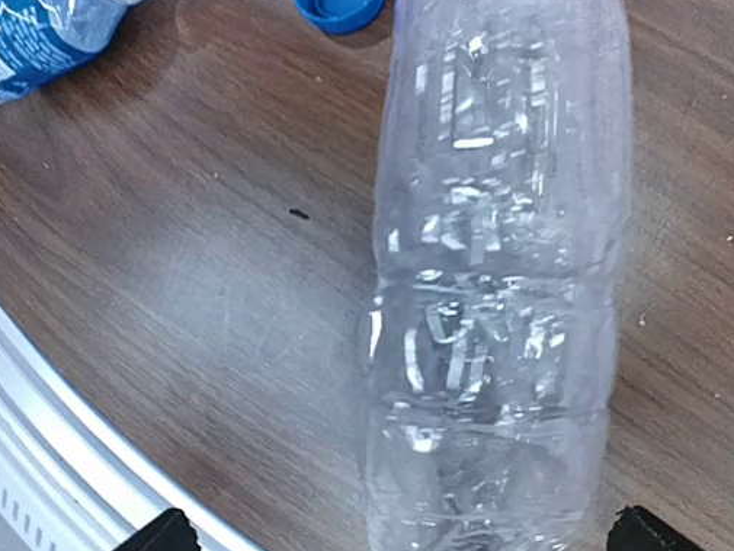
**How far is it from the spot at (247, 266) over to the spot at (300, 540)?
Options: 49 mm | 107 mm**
107 mm

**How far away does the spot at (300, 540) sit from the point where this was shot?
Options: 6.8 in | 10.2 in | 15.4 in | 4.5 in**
6.8 in

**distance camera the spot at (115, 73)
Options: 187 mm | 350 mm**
187 mm

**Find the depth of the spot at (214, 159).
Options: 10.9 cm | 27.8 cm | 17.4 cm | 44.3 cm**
17.4 cm

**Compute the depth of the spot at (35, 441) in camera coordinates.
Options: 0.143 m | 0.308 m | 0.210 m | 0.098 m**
0.210 m

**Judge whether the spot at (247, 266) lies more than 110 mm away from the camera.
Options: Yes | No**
Yes

